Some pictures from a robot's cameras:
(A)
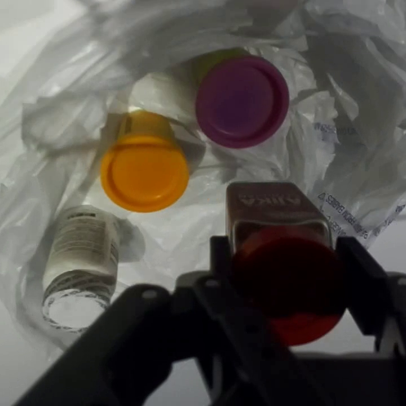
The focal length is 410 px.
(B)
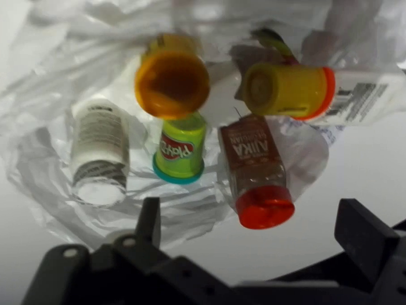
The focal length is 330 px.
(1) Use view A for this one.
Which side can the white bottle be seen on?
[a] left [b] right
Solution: a
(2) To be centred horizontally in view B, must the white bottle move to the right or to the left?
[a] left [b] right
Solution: b
